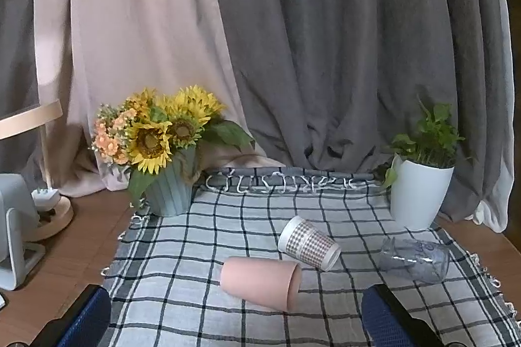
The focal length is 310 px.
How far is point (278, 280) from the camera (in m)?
0.40
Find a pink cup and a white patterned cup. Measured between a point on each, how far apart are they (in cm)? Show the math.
Pink cup: at (260, 280), depth: about 40.8 cm
White patterned cup: at (301, 240), depth: about 49.4 cm
Gap in the image plane: about 8.8 cm
Depth gap = 49.4 - 40.8 = 8.6 cm
Distance = sqrt(gap in the image plane^2 + depth gap^2) = sqrt(8.8^2 + 8.6^2) = 12.3 cm
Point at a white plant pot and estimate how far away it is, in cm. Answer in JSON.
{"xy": [420, 187], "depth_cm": 53.4}
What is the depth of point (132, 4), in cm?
55.5
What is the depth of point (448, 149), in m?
0.50
